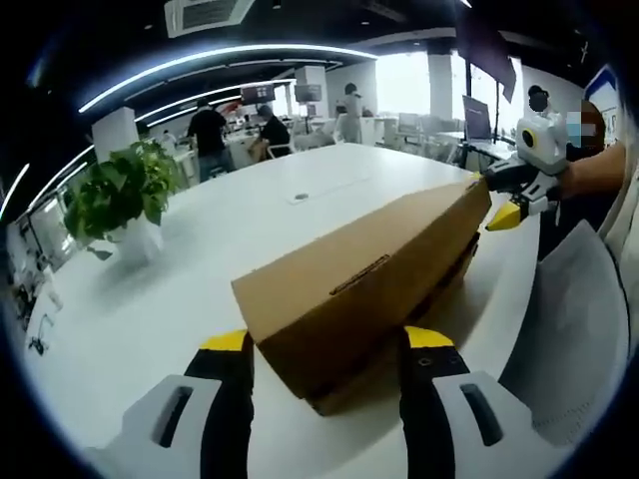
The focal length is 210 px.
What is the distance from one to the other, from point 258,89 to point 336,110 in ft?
4.383

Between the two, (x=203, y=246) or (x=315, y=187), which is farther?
(x=315, y=187)

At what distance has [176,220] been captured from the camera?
22.90 inches

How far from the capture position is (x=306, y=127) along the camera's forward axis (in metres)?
3.566

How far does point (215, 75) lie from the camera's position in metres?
3.692

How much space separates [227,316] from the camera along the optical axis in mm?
277

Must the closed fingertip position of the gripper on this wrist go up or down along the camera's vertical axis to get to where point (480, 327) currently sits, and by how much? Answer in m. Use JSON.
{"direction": "down", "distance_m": 0.075}

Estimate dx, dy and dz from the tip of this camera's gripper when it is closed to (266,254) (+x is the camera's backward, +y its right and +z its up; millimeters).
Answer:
(-271, -116, 17)

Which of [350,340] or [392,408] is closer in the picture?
[350,340]

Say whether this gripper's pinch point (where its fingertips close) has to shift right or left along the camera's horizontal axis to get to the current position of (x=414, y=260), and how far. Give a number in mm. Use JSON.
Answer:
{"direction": "right", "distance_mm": 56}

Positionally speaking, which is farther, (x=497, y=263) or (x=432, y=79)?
(x=432, y=79)

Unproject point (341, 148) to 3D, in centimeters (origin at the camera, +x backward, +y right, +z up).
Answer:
(-115.4, 8.6, 52.3)

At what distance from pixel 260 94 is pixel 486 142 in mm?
3215

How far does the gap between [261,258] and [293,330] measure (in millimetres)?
319

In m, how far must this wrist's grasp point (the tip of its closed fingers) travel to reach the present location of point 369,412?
0.144

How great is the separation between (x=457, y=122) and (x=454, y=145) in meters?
2.222

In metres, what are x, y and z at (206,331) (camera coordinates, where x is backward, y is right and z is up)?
(-0.253, -0.179, -0.139)

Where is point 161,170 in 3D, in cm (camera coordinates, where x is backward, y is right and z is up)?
(-39.4, -42.4, 17.2)

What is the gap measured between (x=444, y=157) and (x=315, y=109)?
2587 millimetres

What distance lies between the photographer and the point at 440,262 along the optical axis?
139 mm

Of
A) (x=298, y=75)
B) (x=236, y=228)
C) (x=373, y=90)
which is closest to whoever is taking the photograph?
(x=236, y=228)

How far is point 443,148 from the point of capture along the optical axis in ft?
7.005

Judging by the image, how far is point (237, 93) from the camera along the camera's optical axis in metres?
4.786

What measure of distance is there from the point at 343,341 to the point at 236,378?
5.4 centimetres

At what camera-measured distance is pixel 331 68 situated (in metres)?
5.099

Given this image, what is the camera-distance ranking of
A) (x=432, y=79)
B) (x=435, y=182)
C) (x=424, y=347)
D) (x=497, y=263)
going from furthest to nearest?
(x=432, y=79) > (x=435, y=182) > (x=497, y=263) > (x=424, y=347)

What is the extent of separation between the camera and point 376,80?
14.382 feet
